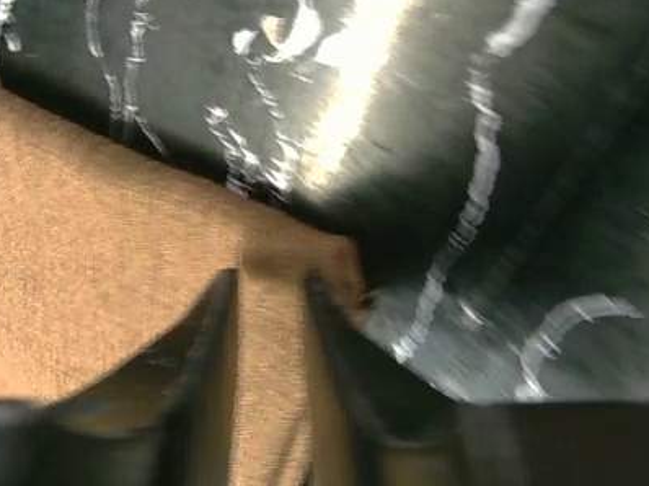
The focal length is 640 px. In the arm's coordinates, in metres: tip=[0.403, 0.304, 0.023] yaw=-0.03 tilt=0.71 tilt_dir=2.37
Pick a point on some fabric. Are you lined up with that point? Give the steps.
Fabric: at (17, 250)
Spot straight below the gripper: (267, 288)
Error right in the image ≈ -0.099 m
Error up in the image ≈ -0.017 m, ignoring height (the point only appears above the landing spot because of the viewpoint)
Image right, in the arm's axes = (cos(yaw), sin(yaw)) = (cos(-0.03), sin(-0.03)) = (1.000, -0.030)
Image up, in the arm's axes = (-sin(yaw), cos(yaw)) = (0.030, 1.000)
Move = error right × image right + error up × image up = -0.099 × (1.000, -0.030) + (-0.017) × (0.030, 1.000) = (-0.100, -0.014) m
New position = tip + move = (0.403, 0.304) + (-0.100, -0.014) = (0.303, 0.290) m
Distance to move = √((-0.100)² + (-0.014)²) = 0.101 m
Lined up (within 0.02 m)? 0.101 ≥ 0.02, so no
